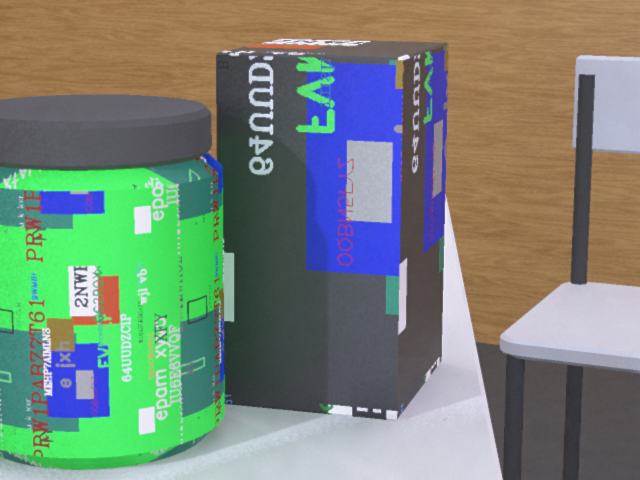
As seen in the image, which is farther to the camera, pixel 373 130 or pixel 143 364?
pixel 373 130

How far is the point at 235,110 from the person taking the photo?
1.633 ft

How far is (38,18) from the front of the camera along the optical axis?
13.867 ft

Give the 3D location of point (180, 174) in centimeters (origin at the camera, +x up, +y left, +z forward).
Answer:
(2.0, 4.3, 45.0)

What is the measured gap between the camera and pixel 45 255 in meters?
0.437

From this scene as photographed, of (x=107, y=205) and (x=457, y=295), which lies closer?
(x=107, y=205)

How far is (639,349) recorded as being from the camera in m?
2.131

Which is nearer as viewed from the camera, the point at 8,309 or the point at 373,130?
the point at 8,309

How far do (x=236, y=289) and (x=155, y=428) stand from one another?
0.072 metres

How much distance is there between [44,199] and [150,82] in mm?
3729

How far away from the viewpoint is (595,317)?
230.9cm

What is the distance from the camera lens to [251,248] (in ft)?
1.660

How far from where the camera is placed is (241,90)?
496mm

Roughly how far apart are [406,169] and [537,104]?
3244 millimetres

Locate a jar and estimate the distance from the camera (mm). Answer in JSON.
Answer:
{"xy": [109, 280], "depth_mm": 440}

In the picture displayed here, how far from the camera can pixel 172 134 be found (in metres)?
0.446

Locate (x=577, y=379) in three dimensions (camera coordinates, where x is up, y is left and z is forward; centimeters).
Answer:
(-24.3, -44.9, 256.0)

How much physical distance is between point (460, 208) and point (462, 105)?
26.8 centimetres
